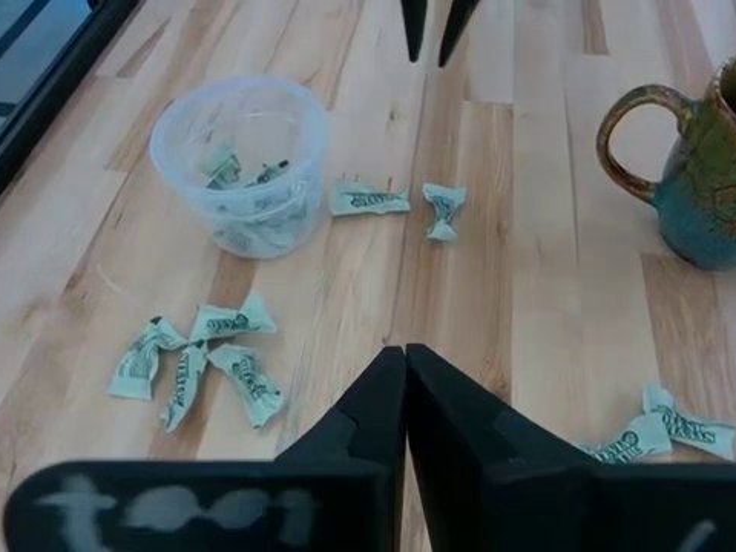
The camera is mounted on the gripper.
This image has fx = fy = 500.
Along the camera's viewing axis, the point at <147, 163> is 15.8 inches out.
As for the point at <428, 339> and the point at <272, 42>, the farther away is the point at <272, 42>.
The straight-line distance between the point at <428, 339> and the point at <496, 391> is 2.0 inches.
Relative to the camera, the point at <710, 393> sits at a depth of 11.4 inches.
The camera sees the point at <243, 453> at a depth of 10.9 inches.
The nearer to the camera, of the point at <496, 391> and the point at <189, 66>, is the point at <496, 391>.
